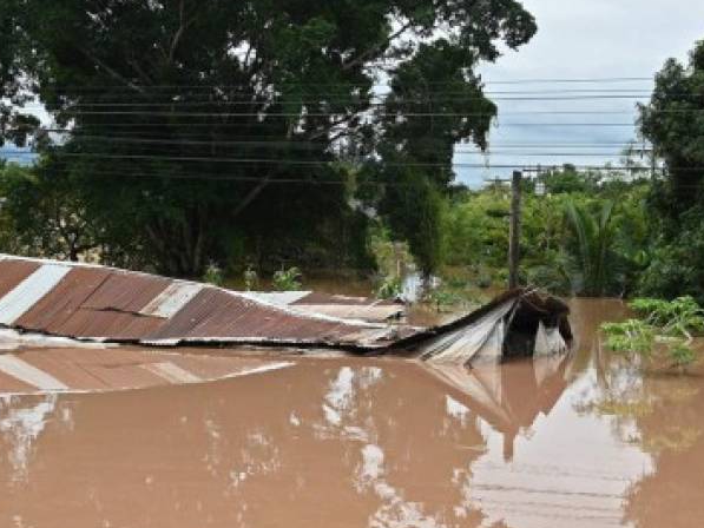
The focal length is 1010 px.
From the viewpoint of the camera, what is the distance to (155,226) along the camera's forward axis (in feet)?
88.1

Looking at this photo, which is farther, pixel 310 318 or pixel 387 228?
pixel 387 228

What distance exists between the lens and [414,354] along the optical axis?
15.0 metres

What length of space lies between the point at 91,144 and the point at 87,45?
242 cm

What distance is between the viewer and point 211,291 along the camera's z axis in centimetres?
1676

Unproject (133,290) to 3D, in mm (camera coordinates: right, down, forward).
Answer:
(-3697, 446, 16992)

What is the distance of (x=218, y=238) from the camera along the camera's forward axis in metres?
26.7

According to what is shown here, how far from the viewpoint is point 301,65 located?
73.9 ft

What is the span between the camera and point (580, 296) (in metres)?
28.2

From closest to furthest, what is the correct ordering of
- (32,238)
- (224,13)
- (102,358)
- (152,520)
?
(152,520) < (102,358) < (224,13) < (32,238)

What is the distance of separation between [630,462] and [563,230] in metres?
19.6

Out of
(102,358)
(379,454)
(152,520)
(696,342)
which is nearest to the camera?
(152,520)

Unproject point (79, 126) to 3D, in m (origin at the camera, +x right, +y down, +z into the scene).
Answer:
(-6.92, -3.50, 25.56)

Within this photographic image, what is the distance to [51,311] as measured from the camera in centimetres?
1675

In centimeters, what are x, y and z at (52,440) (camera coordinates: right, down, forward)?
(-279, 164, 924)

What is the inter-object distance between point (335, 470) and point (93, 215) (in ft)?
62.3

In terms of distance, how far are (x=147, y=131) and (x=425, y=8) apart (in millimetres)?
7327

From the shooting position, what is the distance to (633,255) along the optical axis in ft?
86.8

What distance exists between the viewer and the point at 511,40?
25.8 metres

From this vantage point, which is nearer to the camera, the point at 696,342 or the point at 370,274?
the point at 696,342

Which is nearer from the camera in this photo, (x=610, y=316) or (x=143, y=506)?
(x=143, y=506)

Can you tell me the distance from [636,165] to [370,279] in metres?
8.14

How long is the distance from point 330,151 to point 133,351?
11.6 meters
